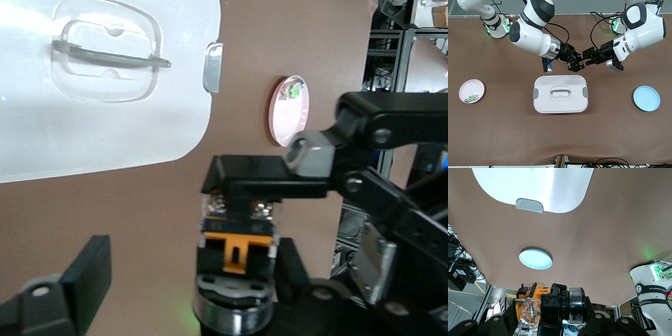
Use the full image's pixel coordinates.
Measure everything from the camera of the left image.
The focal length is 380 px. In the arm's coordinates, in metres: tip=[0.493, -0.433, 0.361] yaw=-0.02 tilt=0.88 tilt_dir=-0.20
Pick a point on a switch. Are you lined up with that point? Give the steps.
Switch: at (235, 248)
Where the gripper would land if it went straight down: (190, 265)
Offset right in the image ≈ 0.013 m
Offset up in the image ≈ 0.007 m
Image right, in the arm's axes = (cos(yaw), sin(yaw)) = (cos(-0.02), sin(-0.02)) = (1.000, -0.020)
Image up, in the arm's axes = (-sin(yaw), cos(yaw)) = (0.020, 1.000)
Move = offset right * image right + offset up * image up = 0.013 * (1.000, -0.020) + 0.007 * (0.020, 1.000) = (0.013, 0.007) m
Goal = tip + move = (0.493, -0.433) + (0.013, 0.007) = (0.506, -0.426) m
Length of the move = sqrt(0.013^2 + 0.007^2) = 0.015 m
Lined up (within 0.02 m)? 0.015 < 0.02, so yes
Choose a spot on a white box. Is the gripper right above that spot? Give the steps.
White box: at (19, 119)
Where the gripper would land if it went straight down: (190, 265)
Offset right in the image ≈ 0.021 m (measured in the arm's xy plane; from this camera angle, the point appears left of the landing spot)
Offset up in the image ≈ 0.035 m
Image right, in the arm's axes = (cos(yaw), sin(yaw)) = (cos(-0.02), sin(-0.02)) = (1.000, -0.020)
Image up, in the arm's axes = (-sin(yaw), cos(yaw)) = (0.020, 1.000)
Move = offset right * image right + offset up * image up = 0.021 * (1.000, -0.020) + 0.035 * (0.020, 1.000) = (0.022, 0.035) m
Goal = tip + move = (0.493, -0.433) + (0.022, 0.035) = (0.515, -0.398) m
Length of the move = sqrt(0.022^2 + 0.035^2) = 0.041 m
Lined up (within 0.02 m)? 0.041 >= 0.02, so no
